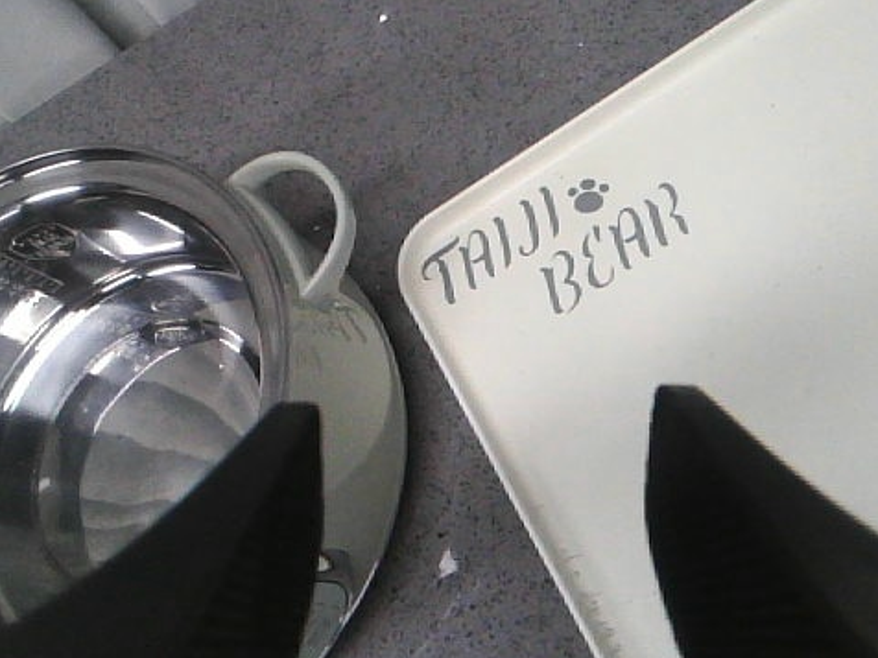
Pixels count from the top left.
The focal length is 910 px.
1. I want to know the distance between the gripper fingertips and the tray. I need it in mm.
347
